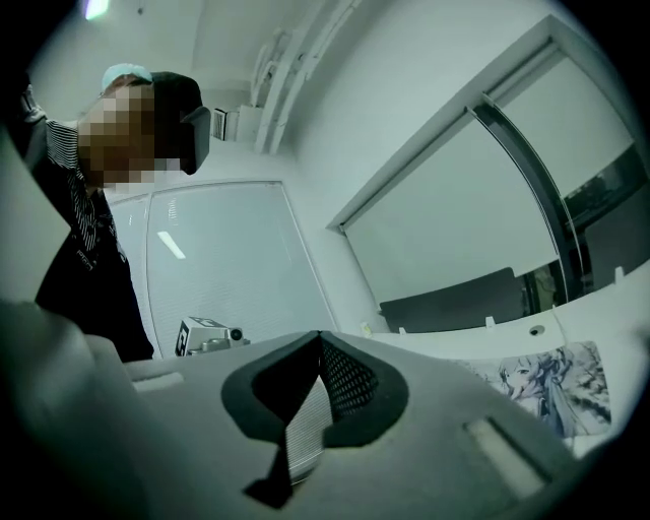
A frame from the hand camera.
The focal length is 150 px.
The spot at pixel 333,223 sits 1345 mm from the camera.
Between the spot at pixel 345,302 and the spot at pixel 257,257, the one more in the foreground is the spot at pixel 257,257.
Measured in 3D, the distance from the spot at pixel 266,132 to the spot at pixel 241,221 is 902 mm.
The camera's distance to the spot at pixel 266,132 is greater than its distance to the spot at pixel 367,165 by 275 mm.
